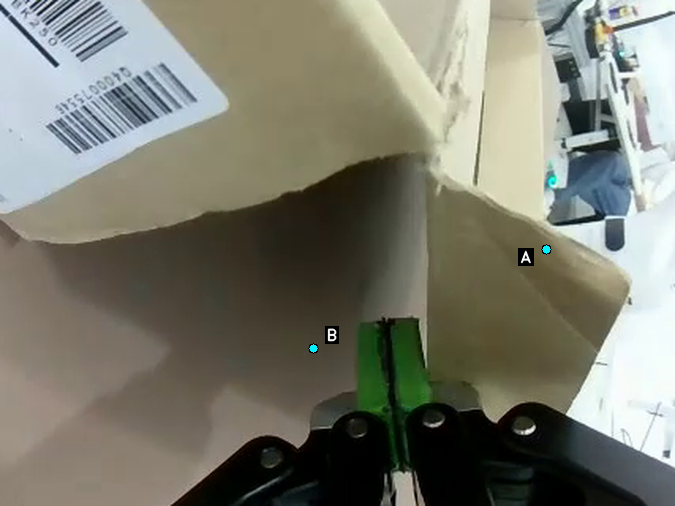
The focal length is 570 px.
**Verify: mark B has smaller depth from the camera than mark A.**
No.

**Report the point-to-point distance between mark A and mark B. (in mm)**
Roughly 144 mm.

